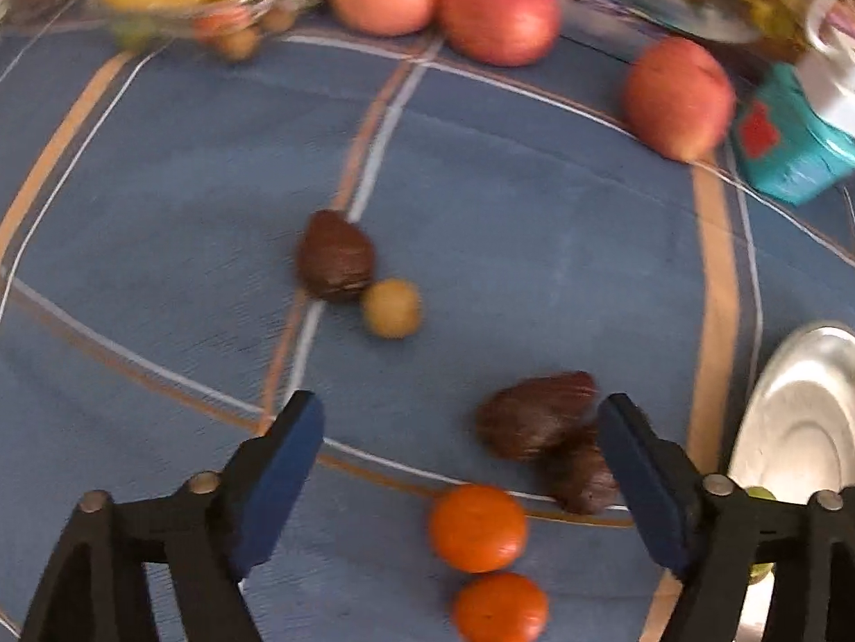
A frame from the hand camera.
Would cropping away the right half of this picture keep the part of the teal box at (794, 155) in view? No.
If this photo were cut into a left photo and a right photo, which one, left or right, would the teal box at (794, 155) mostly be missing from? Left.
